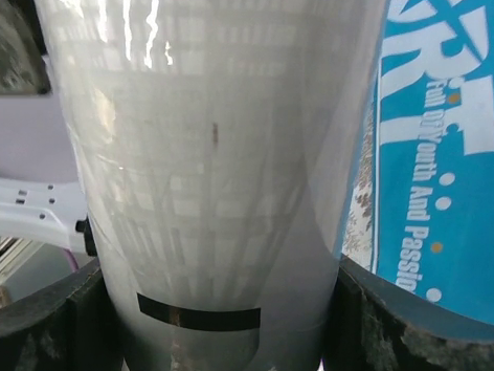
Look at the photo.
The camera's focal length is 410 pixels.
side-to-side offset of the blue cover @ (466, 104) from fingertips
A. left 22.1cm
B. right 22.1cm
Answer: B
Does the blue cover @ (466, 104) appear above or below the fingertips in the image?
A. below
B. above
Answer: B
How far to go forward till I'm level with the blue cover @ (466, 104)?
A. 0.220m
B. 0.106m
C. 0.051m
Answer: A
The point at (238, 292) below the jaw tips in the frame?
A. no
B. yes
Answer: B
